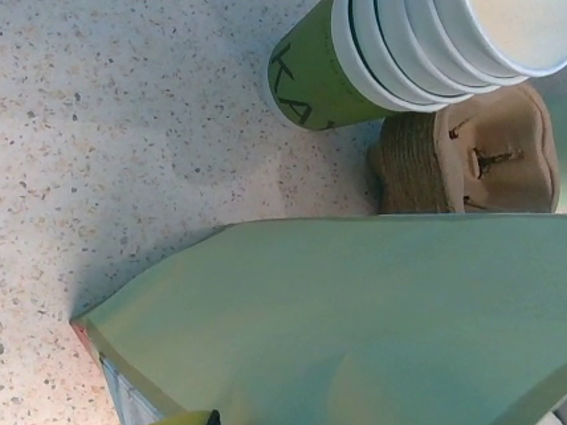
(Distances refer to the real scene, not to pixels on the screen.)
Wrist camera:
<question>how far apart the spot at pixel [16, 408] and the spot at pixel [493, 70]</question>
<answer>27.9 centimeters</answer>
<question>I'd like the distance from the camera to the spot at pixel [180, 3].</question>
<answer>32.4 centimeters</answer>
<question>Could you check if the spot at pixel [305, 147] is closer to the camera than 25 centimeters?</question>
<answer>no</answer>
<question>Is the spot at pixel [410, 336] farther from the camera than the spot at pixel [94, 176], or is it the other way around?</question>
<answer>the spot at pixel [94, 176]</answer>
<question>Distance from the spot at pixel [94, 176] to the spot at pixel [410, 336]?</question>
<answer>23.4 centimeters</answer>
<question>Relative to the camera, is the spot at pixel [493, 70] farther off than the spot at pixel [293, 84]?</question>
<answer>no</answer>
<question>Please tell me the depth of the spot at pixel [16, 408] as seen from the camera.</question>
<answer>25.7 centimeters</answer>
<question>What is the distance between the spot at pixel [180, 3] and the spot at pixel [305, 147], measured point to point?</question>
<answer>12.1 centimeters</answer>
